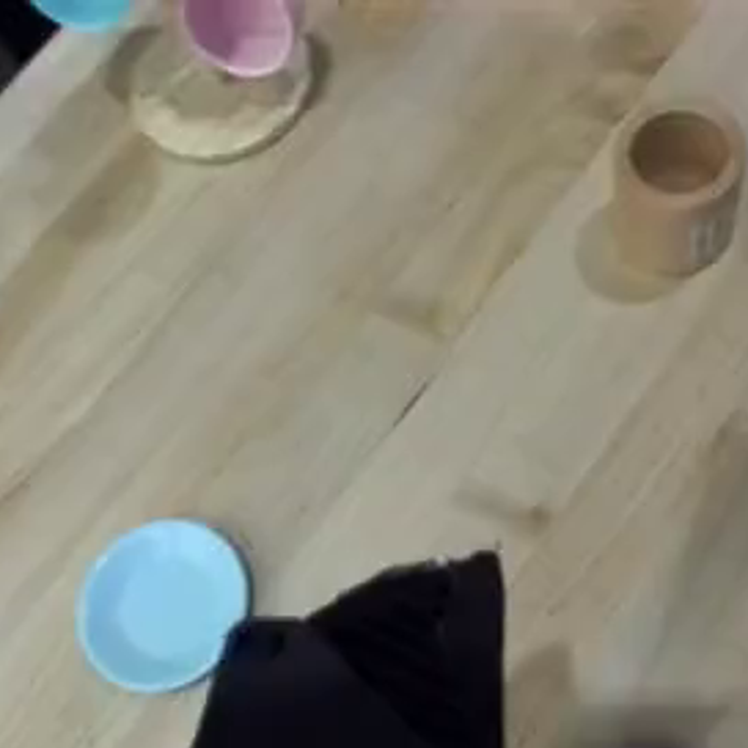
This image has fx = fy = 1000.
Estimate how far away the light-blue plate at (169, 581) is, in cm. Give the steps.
Real span ≈ 7.8 cm
Opposite edges: (114, 683), (205, 529)
Apparent span = √((205 - 114)² + (683 - 529)²) = 179 px
Depth = focal length × real span / apparent span = 1000 × 7.8 / 179 = 43.6 cm
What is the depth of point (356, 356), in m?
0.492
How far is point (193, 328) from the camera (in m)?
0.505
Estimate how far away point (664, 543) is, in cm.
44.7
